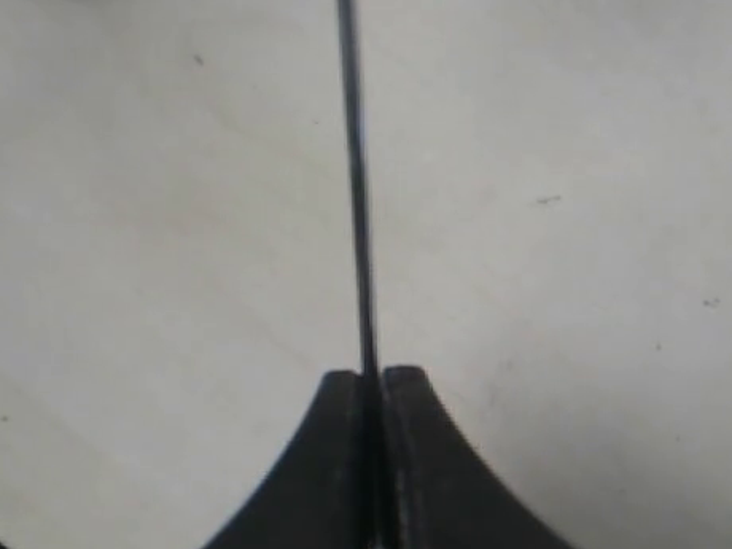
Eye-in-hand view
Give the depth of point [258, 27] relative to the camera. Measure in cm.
15.7cm.
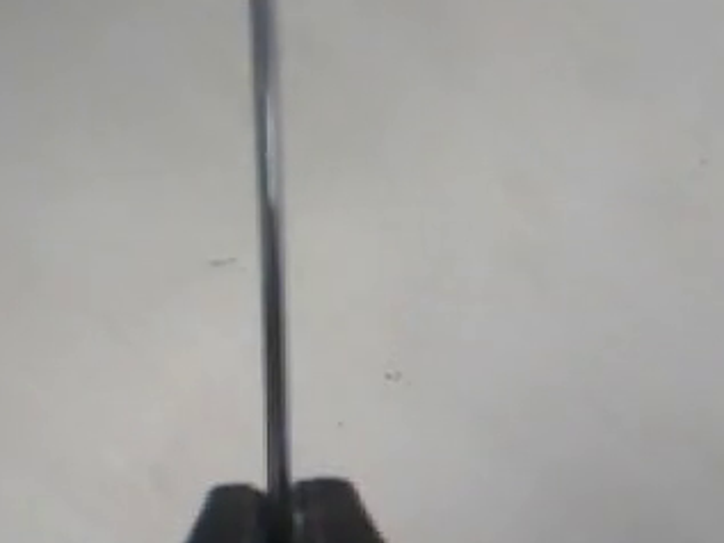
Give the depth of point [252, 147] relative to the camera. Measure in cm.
19.7cm.
